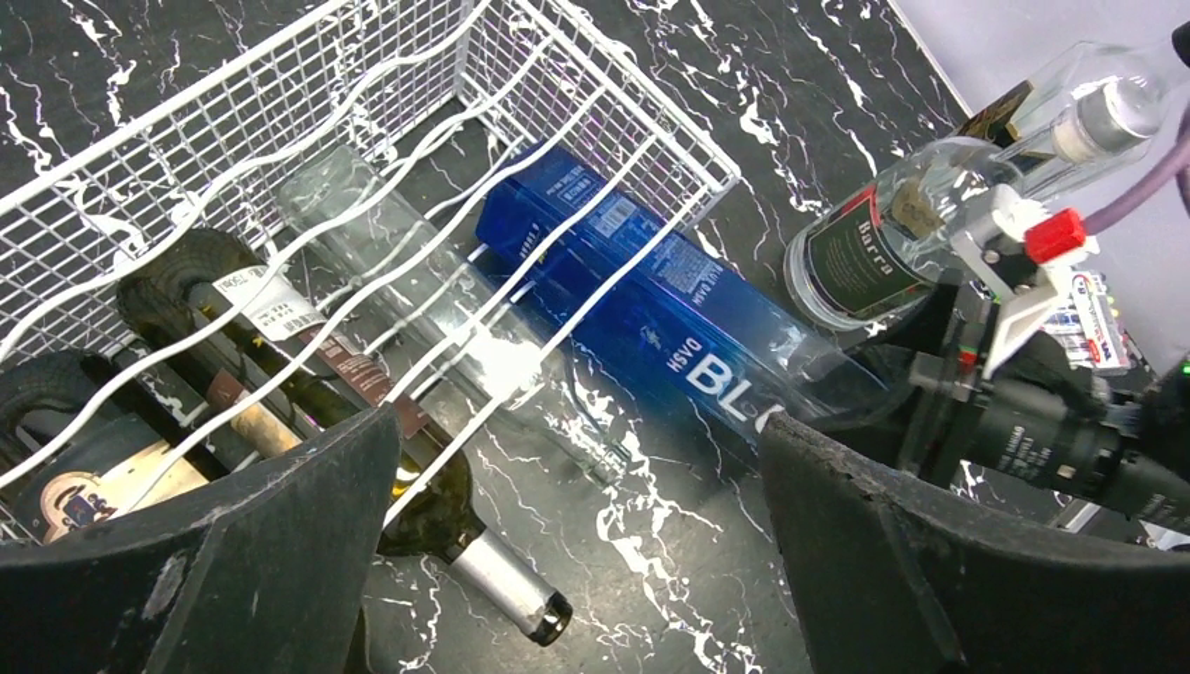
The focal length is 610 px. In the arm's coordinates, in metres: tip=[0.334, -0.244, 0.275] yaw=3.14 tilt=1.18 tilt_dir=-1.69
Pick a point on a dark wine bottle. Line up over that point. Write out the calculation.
Dark wine bottle: at (84, 485)
Where the gripper would land: (466, 480)
Error right in the image ≈ -0.175 m
Error up in the image ≈ -0.011 m
Image right, in the arm's axes = (cos(yaw), sin(yaw)) = (cos(3.14), sin(3.14)) = (-1.000, 0.002)
Image up, in the arm's axes = (-sin(yaw), cos(yaw)) = (-0.002, -1.000)
Move = error right × image right + error up × image up = -0.175 × (-1.000, 0.002) + (-0.011) × (-0.002, -1.000) = (0.175, 0.011) m
Target = tip + move = (0.334, -0.244) + (0.175, 0.011) = (0.509, -0.233) m
Distance to move = √(0.175² + 0.011²) = 0.175 m
Lined up before the move (within 0.02 m)? 0.175 ≥ 0.02, so no
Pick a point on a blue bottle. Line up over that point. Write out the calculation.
Blue bottle: at (688, 330)
Where the gripper would land: (466, 480)
Error right in the image ≈ 0.111 m
Error up in the image ≈ 0.079 m
Image right, in the arm's axes = (cos(yaw), sin(yaw)) = (cos(3.14), sin(3.14)) = (-1.000, 0.002)
Image up, in the arm's axes = (-sin(yaw), cos(yaw)) = (-0.002, -1.000)
Move = error right × image right + error up × image up = 0.111 × (-1.000, 0.002) + 0.079 × (-0.002, -1.000) = (-0.111, -0.079) m
Target = tip + move = (0.334, -0.244) + (-0.111, -0.079) = (0.223, -0.323) m
Distance to move = √((-0.111)² + (-0.079)²) = 0.136 m
Lined up before the move (within 0.02 m)? 0.136 ≥ 0.02, so no
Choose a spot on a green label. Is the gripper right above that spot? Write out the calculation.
Green label: at (860, 280)
Where the gripper would land: (466, 480)
Error right in the image ≈ 0.254 m
Error up in the image ≈ 0.134 m
Image right, in the arm's axes = (cos(yaw), sin(yaw)) = (cos(3.14), sin(3.14)) = (-1.000, 0.002)
Image up, in the arm's axes = (-sin(yaw), cos(yaw)) = (-0.002, -1.000)
Move = error right × image right + error up × image up = 0.254 × (-1.000, 0.002) + 0.134 × (-0.002, -1.000) = (-0.254, -0.133) m
Target = tip + move = (0.334, -0.244) + (-0.254, -0.133) = (0.080, -0.377) m
Distance to move = √((-0.254)² + (-0.133)²) = 0.287 m
Lined up (within 0.02 m)? 0.287 ≥ 0.02, so no
